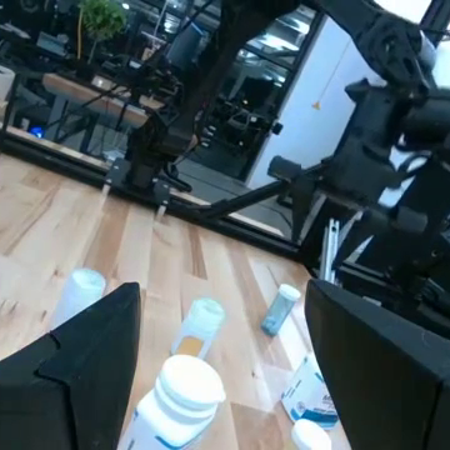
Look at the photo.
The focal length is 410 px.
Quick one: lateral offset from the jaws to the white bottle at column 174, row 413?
1.7 centimeters left.
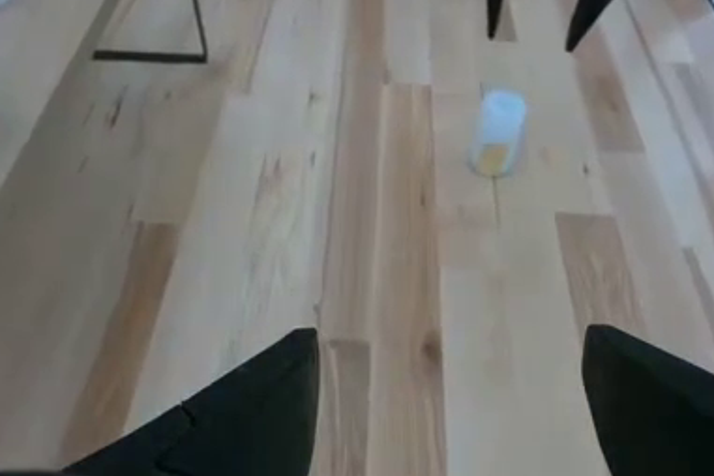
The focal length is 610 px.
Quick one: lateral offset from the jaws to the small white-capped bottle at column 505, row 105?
6.5 centimeters right.
